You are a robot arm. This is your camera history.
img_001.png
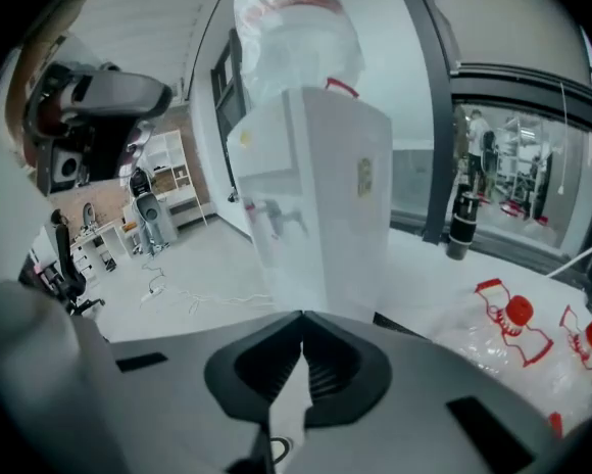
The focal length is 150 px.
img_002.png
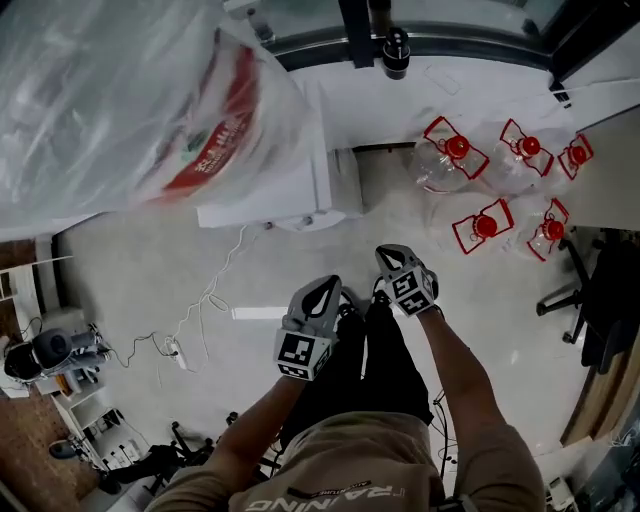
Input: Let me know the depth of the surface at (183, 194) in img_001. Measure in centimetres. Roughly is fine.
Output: Close to 227 cm.
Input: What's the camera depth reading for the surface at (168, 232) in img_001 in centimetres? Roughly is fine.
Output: I'd estimate 220 cm.
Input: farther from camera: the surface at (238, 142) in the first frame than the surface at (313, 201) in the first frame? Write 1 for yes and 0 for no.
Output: 1
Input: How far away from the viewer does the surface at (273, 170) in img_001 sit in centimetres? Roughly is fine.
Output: Roughly 22 cm.
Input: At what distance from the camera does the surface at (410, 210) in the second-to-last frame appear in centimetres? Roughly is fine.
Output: About 70 cm from the camera.
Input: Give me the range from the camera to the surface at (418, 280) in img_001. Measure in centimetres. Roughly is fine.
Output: 42 cm, roughly.
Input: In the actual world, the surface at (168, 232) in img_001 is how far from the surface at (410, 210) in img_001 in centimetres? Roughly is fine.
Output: I'd say 314 cm.
